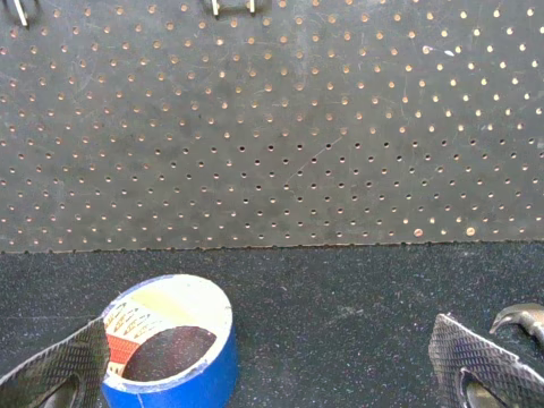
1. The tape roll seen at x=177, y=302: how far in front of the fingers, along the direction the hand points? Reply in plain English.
The forward offset of the tape roll seen at x=177, y=302 from the gripper's fingertips along the gripper's axis is 5.4in.
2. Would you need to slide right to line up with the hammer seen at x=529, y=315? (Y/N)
Y.
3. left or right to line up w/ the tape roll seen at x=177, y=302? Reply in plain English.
The lateral correction needed for the tape roll seen at x=177, y=302 is to the left.
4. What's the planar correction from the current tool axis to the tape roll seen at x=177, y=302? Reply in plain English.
To line the gripper up with the tape roll seen at x=177, y=302 in its own frame, it should move 2.9in to the left and 4.8in down.
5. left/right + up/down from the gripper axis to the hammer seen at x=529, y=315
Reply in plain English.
To line the gripper up with the hammer seen at x=529, y=315 in its own frame, it should move 7.2in to the right and 4.7in down.
